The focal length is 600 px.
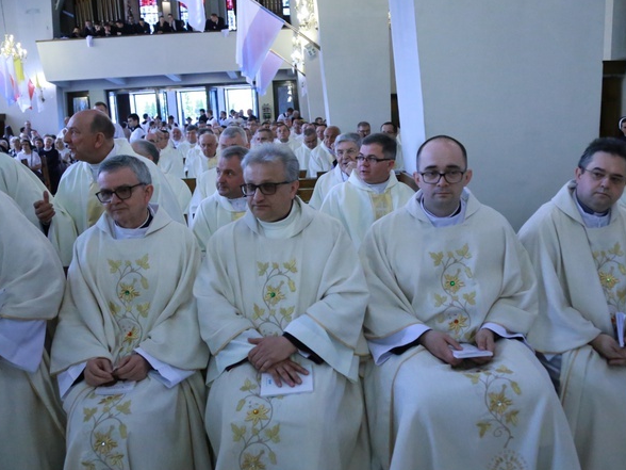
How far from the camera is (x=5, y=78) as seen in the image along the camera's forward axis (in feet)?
55.0

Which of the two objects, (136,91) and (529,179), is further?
(136,91)

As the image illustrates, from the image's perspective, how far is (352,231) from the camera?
4.89m

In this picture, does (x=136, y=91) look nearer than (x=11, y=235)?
No

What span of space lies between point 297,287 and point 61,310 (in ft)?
3.95

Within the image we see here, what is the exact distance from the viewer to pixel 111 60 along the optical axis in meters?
22.8

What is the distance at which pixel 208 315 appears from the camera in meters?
3.01

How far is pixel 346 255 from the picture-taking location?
3167 millimetres

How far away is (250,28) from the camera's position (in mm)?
10582

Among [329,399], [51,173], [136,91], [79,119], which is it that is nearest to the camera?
[329,399]

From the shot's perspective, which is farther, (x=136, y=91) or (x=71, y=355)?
(x=136, y=91)

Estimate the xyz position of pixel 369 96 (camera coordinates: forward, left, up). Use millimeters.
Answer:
(11222, -1066, 2587)

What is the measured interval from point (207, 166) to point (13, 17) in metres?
19.6

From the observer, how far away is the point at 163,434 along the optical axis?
276 cm

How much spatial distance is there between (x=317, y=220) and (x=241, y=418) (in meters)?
1.12

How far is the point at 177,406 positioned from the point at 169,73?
2175 cm

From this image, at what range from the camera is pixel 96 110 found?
448 cm

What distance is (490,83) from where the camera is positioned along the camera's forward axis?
14.6ft

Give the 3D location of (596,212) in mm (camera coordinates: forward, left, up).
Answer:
(3264, -1554, 122)

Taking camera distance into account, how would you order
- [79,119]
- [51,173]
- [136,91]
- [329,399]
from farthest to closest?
[136,91] > [51,173] > [79,119] > [329,399]

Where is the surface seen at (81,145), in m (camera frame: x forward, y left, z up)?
(4.19, 1.60, 0.62)

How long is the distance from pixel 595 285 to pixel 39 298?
2.83 m

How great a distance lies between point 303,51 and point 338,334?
46.3 feet
